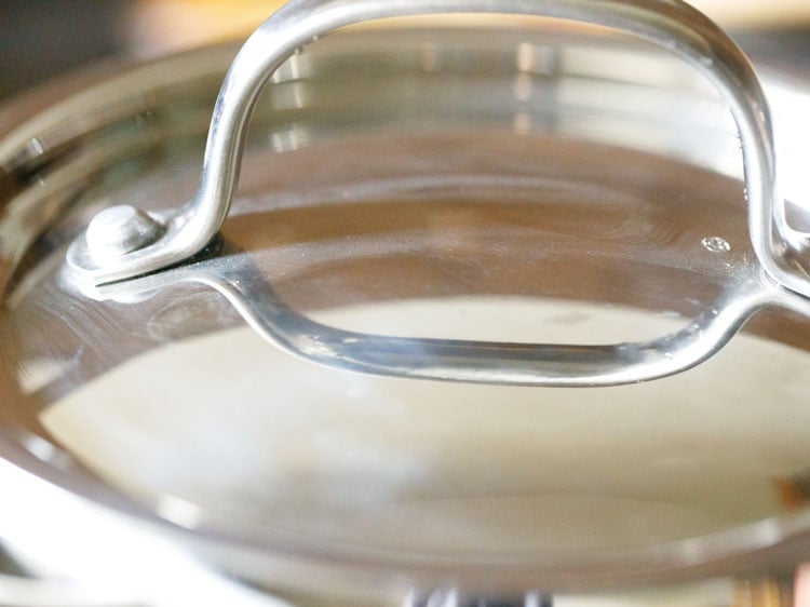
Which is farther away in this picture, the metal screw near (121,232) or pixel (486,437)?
metal screw near (121,232)

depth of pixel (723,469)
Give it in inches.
7.2

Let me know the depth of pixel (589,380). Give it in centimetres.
19.4

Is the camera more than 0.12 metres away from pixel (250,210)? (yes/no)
Yes.

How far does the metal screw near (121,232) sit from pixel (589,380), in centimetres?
7.3

